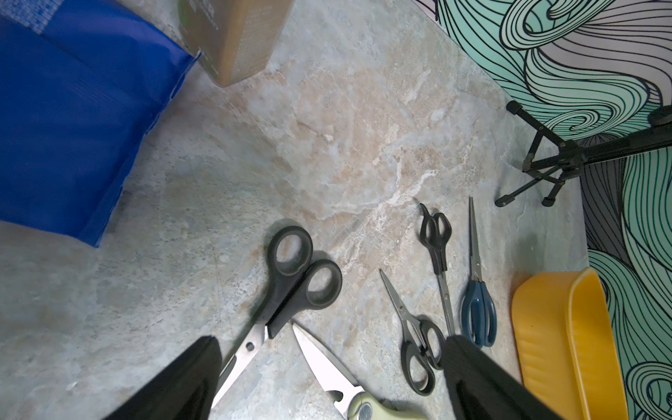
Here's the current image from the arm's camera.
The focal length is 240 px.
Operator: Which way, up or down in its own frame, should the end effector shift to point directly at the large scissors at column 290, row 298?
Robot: down
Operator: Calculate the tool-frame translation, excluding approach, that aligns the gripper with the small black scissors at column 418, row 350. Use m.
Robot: 0.084 metres right, 0.123 metres down
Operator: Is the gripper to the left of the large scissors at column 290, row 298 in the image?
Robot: no
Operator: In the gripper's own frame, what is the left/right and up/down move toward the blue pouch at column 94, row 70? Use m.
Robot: 0.110 metres left, 0.095 metres up
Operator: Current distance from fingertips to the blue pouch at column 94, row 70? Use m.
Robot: 0.159 metres
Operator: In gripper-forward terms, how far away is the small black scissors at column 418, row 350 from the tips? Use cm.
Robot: 8.4 centimetres
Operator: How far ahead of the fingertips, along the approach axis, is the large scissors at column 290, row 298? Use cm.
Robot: 5.7 centimetres
